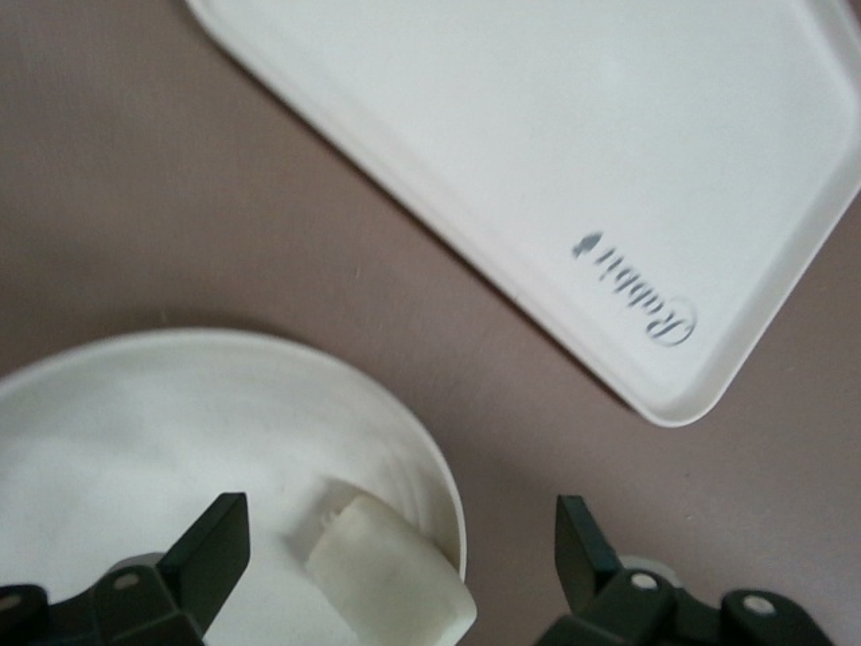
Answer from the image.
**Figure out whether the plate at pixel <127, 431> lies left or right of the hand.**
left

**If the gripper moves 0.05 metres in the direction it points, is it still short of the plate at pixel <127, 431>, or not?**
no

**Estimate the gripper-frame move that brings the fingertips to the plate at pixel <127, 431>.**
left: 0.098 metres; up: 0.024 metres; forward: 0.020 metres

